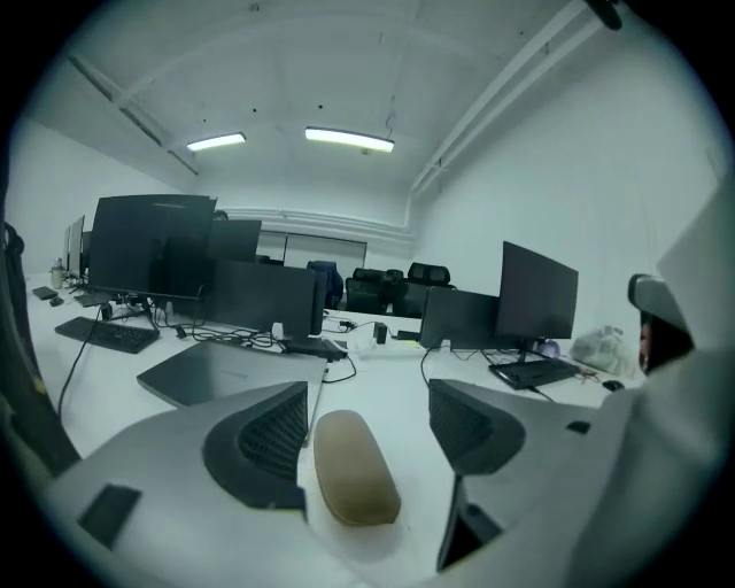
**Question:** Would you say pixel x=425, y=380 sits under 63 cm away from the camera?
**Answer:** yes

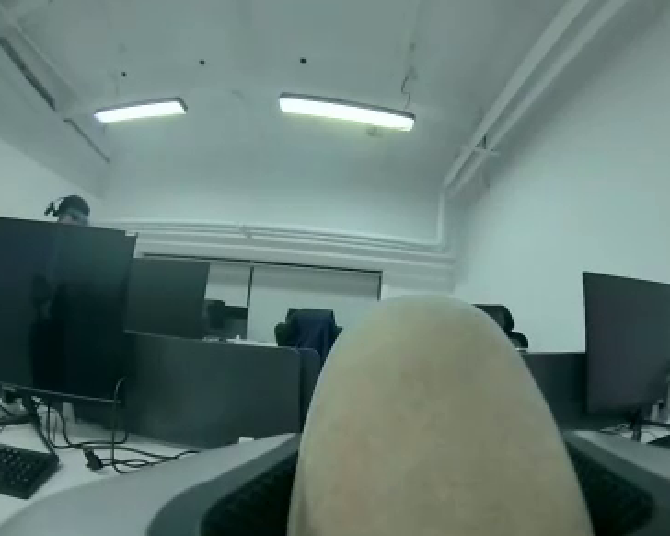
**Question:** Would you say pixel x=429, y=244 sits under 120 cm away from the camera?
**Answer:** no

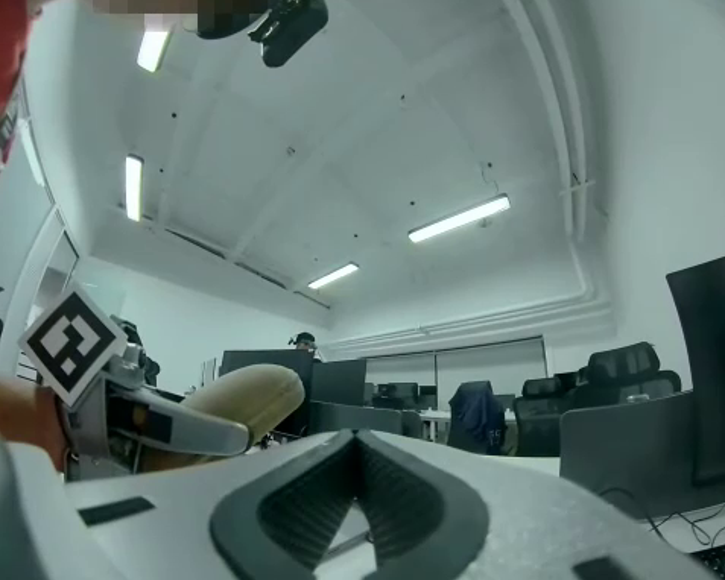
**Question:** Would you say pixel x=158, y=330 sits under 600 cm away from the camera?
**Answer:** yes

